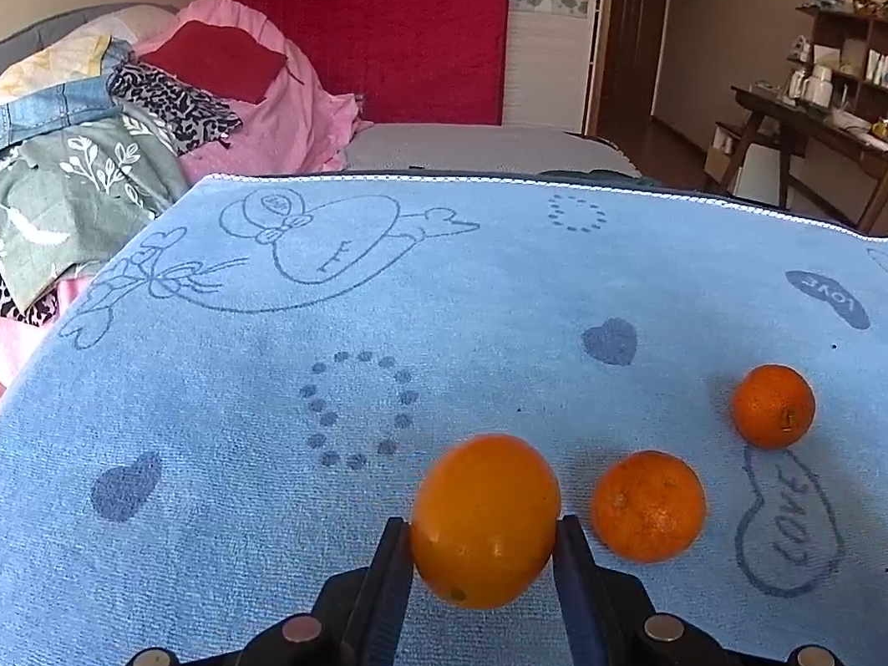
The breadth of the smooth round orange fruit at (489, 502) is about 33 millimeters.
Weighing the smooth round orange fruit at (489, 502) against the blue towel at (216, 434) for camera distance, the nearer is the smooth round orange fruit.
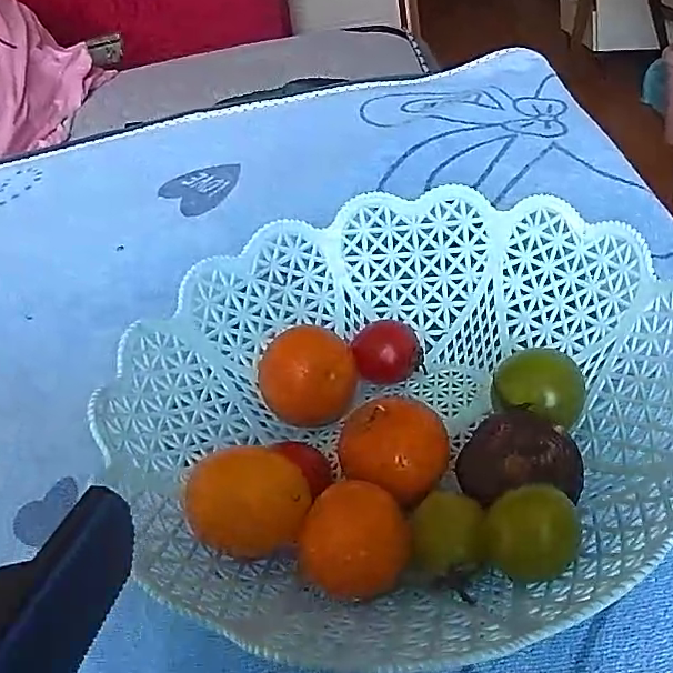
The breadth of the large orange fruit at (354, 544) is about 33 millimeters.
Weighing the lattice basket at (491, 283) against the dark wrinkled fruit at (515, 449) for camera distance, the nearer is the dark wrinkled fruit.
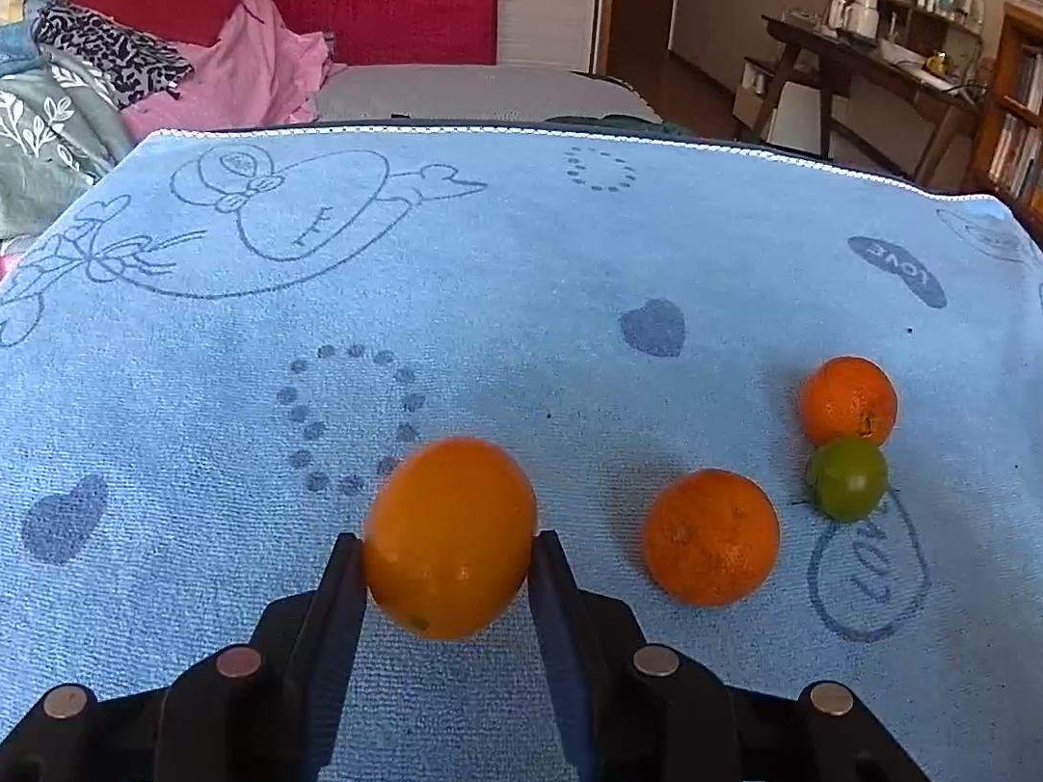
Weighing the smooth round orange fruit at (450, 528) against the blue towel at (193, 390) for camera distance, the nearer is the smooth round orange fruit.
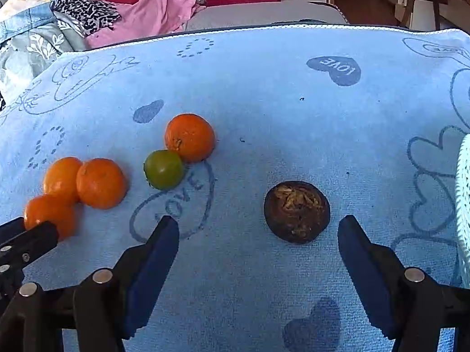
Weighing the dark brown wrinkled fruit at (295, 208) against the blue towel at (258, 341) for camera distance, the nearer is the blue towel.
